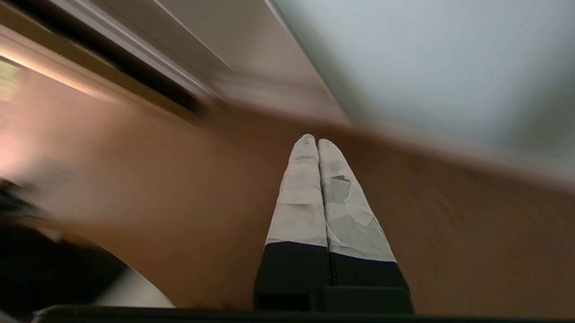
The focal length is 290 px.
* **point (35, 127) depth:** 1701 millimetres
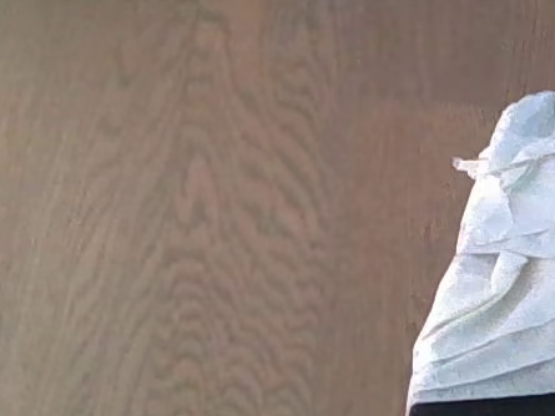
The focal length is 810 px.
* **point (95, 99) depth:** 712 millimetres
